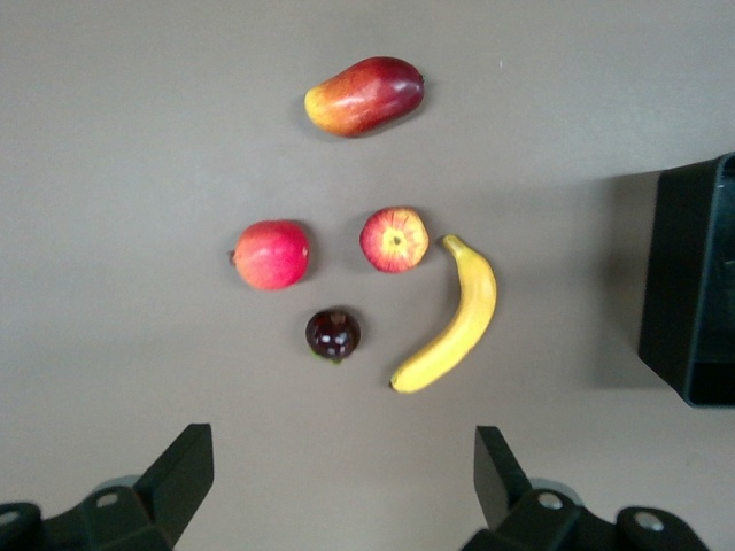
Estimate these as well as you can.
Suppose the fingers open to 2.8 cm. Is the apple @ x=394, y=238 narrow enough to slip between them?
no

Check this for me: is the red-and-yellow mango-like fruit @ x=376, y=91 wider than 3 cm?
yes

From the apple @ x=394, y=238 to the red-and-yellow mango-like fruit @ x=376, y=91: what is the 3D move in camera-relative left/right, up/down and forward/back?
left: 1.9 cm, up: 14.3 cm and back: 1.6 cm

